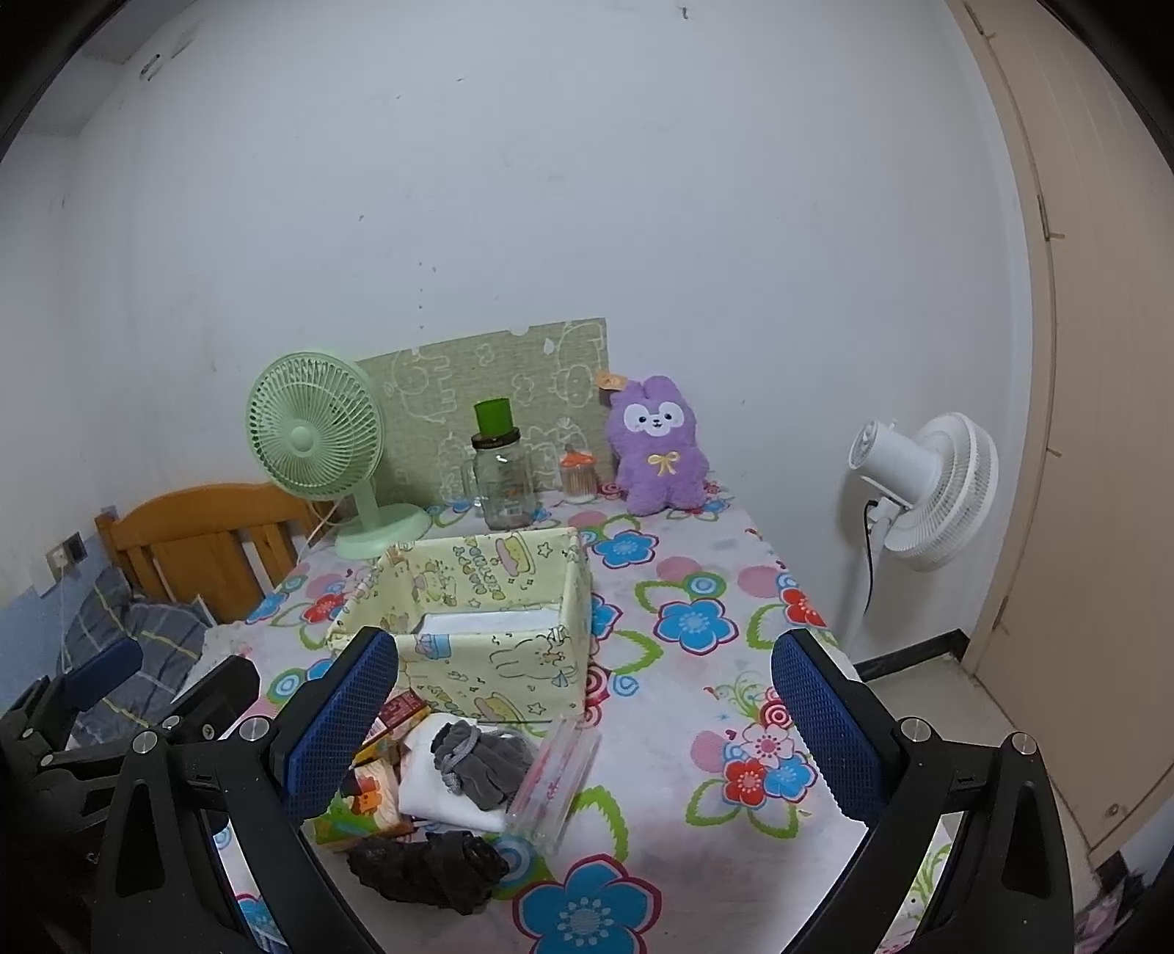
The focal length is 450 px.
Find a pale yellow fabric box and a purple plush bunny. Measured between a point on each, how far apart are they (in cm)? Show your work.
Pale yellow fabric box: pixel (523, 674), depth: about 30.1 cm
Purple plush bunny: pixel (650, 422), depth: about 65.6 cm
Gap in the image plane: about 27.7 cm
Depth gap = 65.6 - 30.1 = 35.5 cm
Total distance = sqrt(gap in the image plane^2 + depth gap^2) = sqrt(27.7^2 + 35.5^2) = 45.0 cm
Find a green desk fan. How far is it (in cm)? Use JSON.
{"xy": [312, 419], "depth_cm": 50.1}
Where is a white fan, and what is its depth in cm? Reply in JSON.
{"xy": [935, 478], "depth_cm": 58.1}
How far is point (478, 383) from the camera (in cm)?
72.3
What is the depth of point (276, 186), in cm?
53.9
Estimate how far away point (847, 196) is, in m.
0.59
